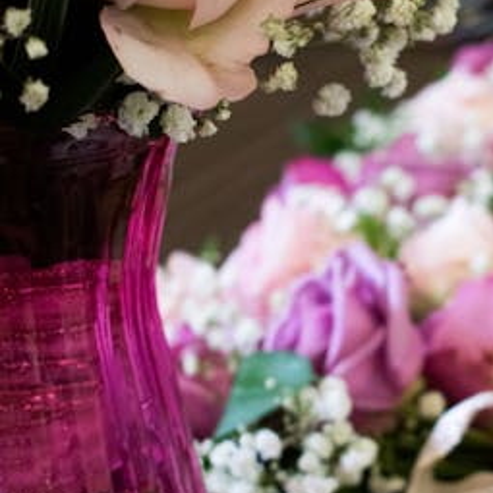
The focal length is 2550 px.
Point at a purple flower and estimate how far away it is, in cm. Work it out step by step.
Pixel: (354, 327)
Endpoints: (325, 267), (395, 405)
Apparent size = √((395 − 325)² + (405 − 267)²) = 155 px
Physical size ≈ 5.6 cm
Depth = focal length × physical size ÷ apparent size = 2550 × 5.6 ÷ 155 = 92.1 cm
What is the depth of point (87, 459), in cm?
76.0
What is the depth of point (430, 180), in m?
1.283
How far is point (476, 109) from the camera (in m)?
1.416
